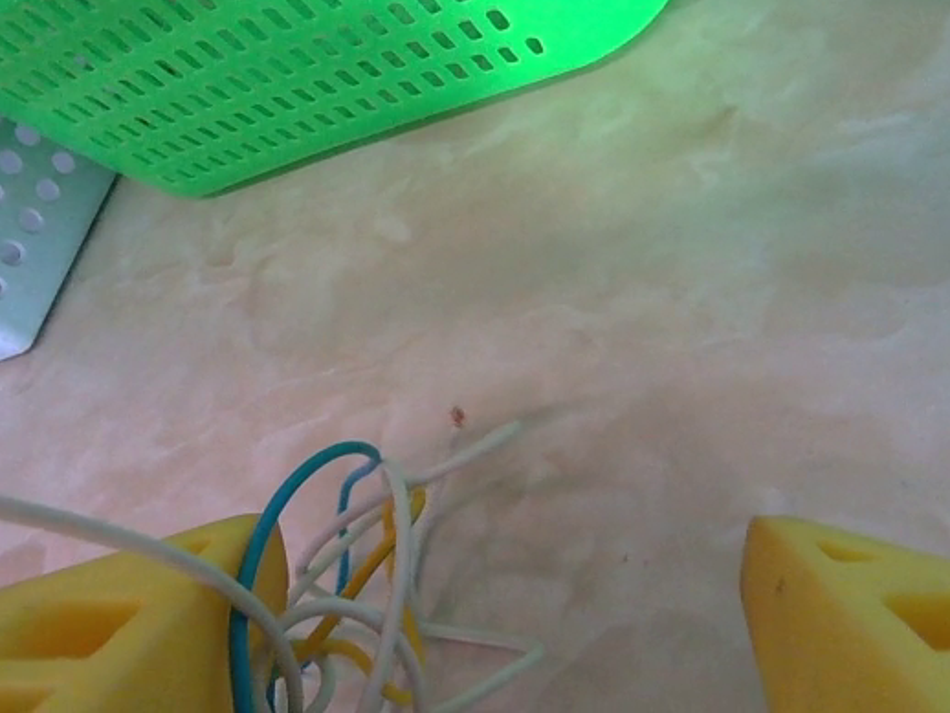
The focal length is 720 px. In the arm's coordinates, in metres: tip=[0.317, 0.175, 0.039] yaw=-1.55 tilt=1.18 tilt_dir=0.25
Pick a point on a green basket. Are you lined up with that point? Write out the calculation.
Green basket: pixel (209, 11)
Going straight down, the gripper lands at: (608, 606)
Error right in the image ≈ -0.057 m
Error up in the image ≈ 0.116 m
Image right, in the arm's axes = (cos(yaw), sin(yaw)) = (cos(-1.55), sin(-1.55)) = (0.021, -1.000)
Image up, in the arm's axes = (-sin(yaw), cos(yaw)) = (1.000, 0.021)
Move = error right * image right + error up * image up = -0.057 * (0.021, -1.000) + 0.116 * (1.000, 0.021) = (0.115, 0.059) m
Goal = tip + move = (0.317, 0.175) + (0.115, 0.059) = (0.432, 0.234) m
Distance to move = sqrt(0.115^2 + 0.059^2) = 0.129 m
Lined up (within 0.02 m)? 0.129 >= 0.02, so no
